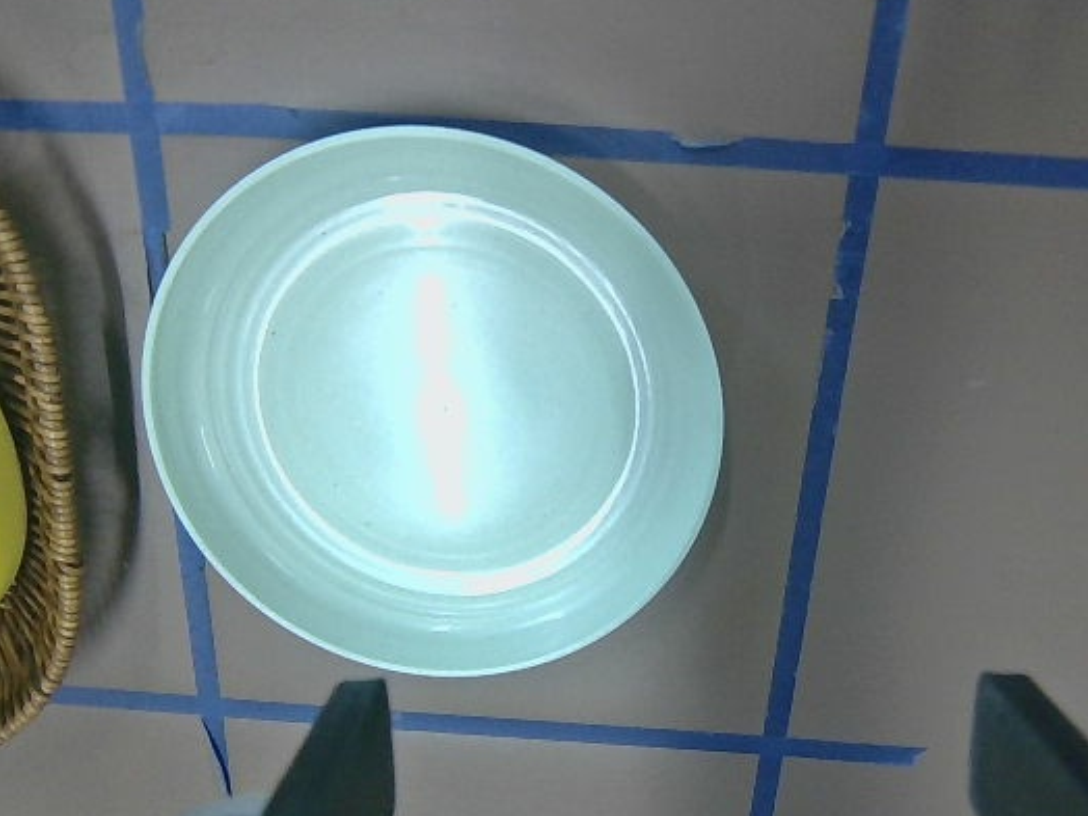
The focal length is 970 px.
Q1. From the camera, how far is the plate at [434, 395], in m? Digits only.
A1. 0.346

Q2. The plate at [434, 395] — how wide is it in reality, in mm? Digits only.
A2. 195

